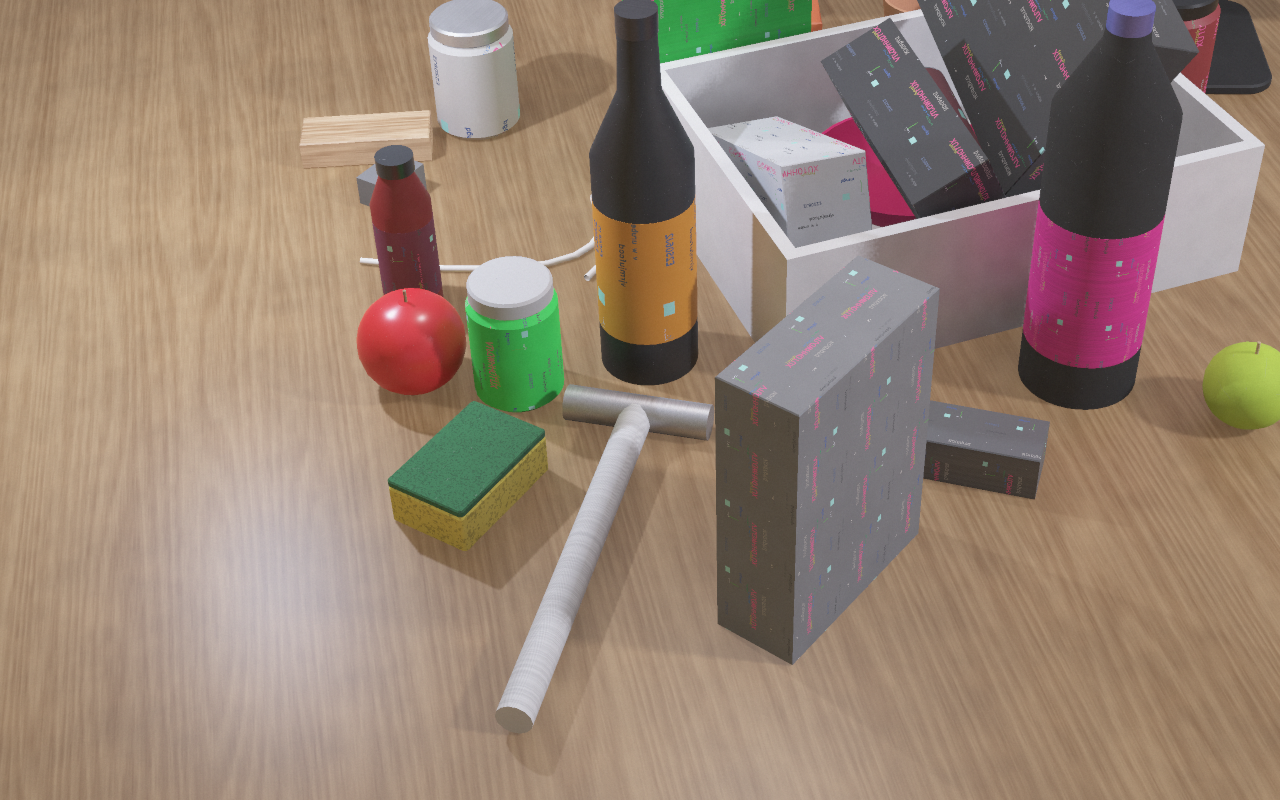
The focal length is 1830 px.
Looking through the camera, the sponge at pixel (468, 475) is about 1.3 meters away.
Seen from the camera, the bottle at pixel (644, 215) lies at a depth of 1.3 meters.
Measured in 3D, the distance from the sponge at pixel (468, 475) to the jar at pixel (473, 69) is 0.5 meters.
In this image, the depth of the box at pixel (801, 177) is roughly 1.4 meters.
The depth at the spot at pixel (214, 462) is 1.4 meters.
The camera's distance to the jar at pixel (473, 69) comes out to 1.6 meters.
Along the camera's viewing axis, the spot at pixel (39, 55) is 1.8 meters out.
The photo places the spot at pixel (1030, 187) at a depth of 1.4 meters.
